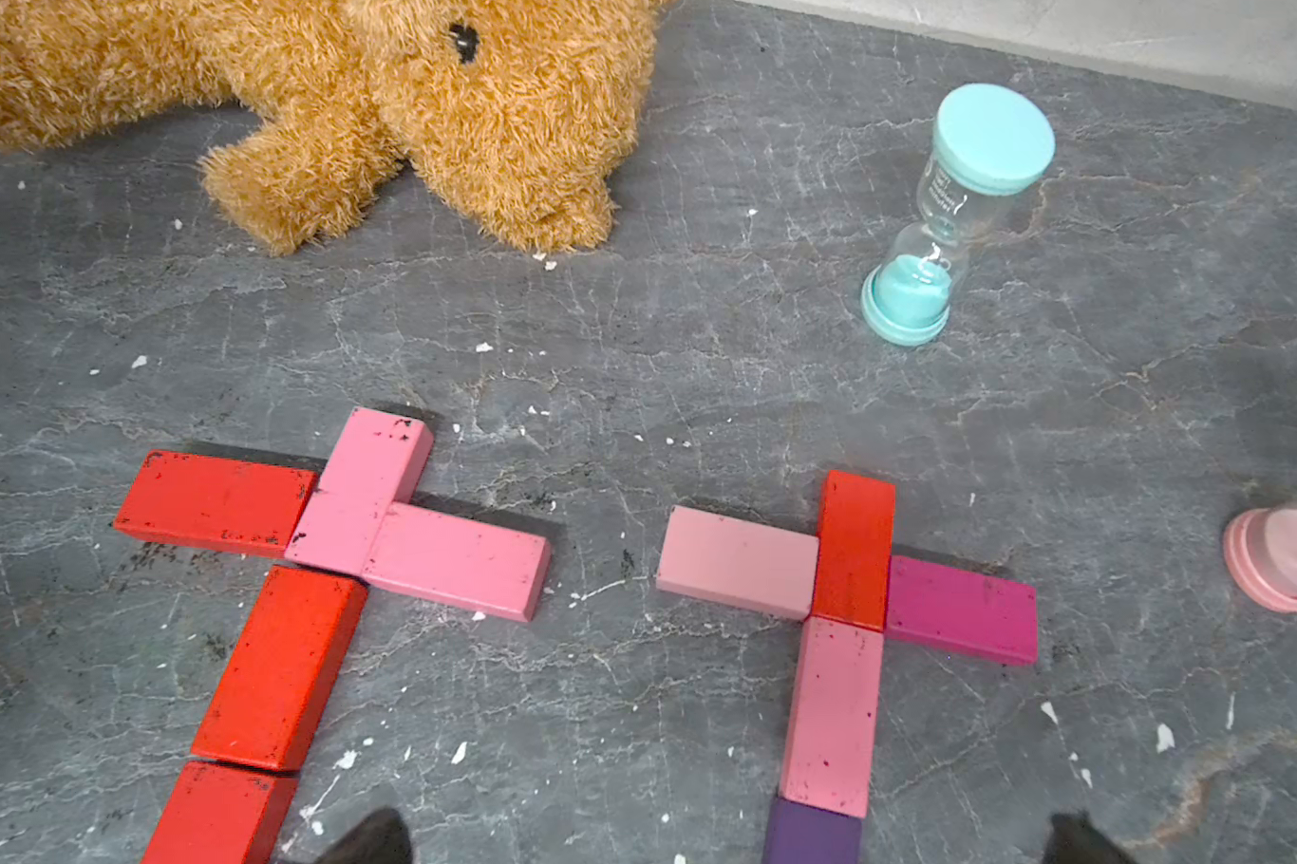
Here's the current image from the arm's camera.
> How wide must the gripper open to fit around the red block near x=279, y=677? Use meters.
Approximately 0.033 meters
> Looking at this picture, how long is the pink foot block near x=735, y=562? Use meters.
Approximately 0.060 meters
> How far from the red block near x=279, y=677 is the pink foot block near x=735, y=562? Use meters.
Approximately 0.159 meters
